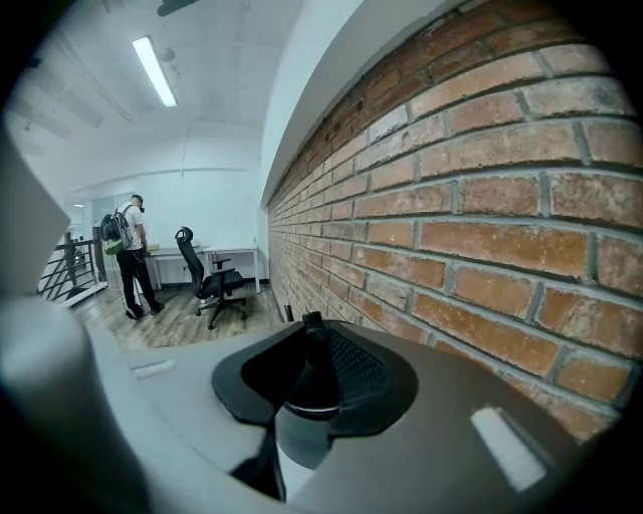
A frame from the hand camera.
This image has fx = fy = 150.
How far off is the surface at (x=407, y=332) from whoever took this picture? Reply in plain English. It's about 23.3 cm away.
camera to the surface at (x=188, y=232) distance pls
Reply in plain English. Looks like 128.3 cm.
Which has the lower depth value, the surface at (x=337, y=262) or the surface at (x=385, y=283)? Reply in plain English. The surface at (x=385, y=283) is in front.
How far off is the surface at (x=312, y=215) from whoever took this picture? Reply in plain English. Its depth is about 62.2 cm.
